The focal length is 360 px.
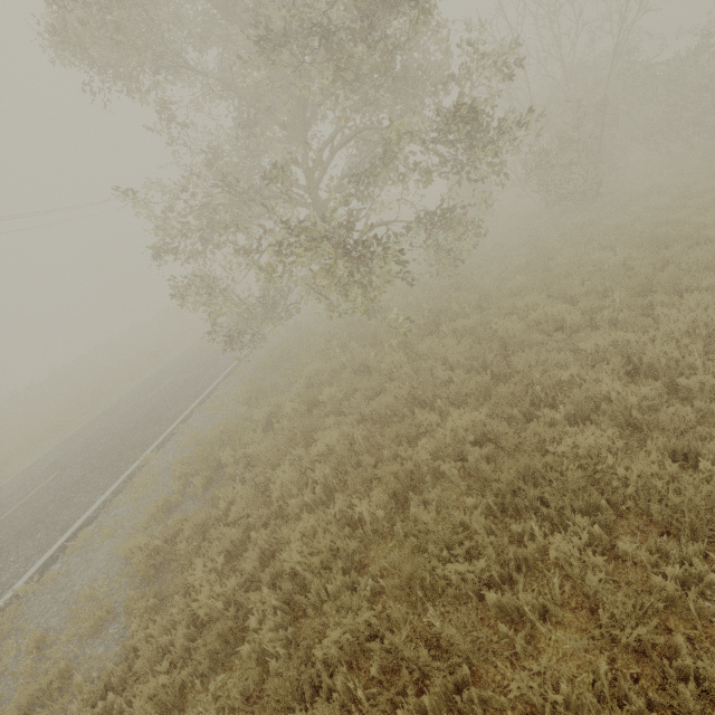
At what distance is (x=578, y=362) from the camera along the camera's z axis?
20.1ft

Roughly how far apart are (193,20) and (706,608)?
14947mm

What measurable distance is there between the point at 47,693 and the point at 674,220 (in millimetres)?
16754

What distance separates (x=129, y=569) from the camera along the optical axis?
20.6 feet

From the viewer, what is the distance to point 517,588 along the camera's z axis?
3736 mm

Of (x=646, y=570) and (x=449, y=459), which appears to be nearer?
(x=646, y=570)

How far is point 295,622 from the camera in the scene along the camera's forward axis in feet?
14.6

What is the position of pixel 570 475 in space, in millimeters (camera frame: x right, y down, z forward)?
(2421, 1341, 4066)

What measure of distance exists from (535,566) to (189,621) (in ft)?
14.8

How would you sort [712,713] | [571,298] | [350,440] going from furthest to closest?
1. [571,298]
2. [350,440]
3. [712,713]

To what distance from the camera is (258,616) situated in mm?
4469

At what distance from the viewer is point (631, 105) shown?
53.8 ft

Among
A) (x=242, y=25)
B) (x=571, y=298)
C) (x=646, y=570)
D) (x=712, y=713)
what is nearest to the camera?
(x=712, y=713)

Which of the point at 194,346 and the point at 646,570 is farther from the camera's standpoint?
the point at 194,346

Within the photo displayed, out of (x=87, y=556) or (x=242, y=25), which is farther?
(x=242, y=25)

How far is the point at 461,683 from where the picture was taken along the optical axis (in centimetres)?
321

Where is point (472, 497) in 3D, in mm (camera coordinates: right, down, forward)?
(1627, 1992, 5078)

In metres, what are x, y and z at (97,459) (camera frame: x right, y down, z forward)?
(-7.86, 3.09, 10.82)

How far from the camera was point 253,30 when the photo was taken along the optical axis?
8.12m

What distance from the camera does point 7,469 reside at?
1405 centimetres

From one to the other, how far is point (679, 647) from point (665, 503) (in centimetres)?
137

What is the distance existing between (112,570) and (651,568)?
8.05 metres

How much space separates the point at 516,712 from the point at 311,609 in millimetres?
2260
